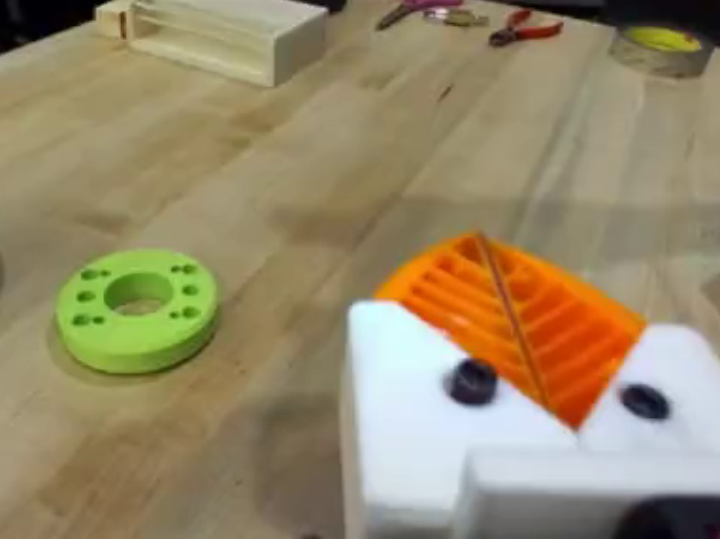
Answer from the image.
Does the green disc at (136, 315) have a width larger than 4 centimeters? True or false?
True
